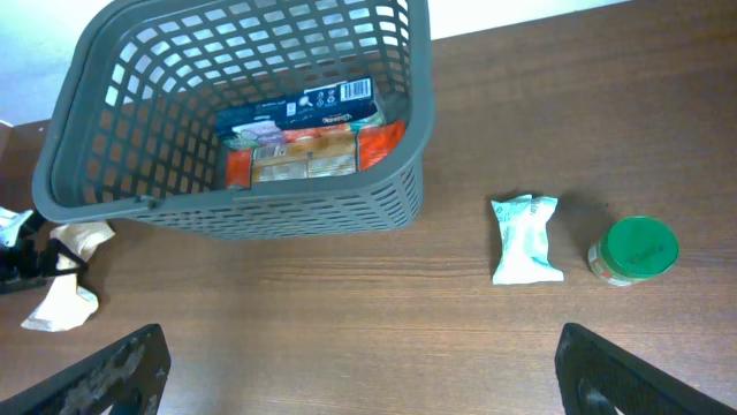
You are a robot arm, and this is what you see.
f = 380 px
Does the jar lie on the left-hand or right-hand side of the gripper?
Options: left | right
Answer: right
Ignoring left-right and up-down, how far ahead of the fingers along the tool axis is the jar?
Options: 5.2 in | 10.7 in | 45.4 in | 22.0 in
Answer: 10.7 in
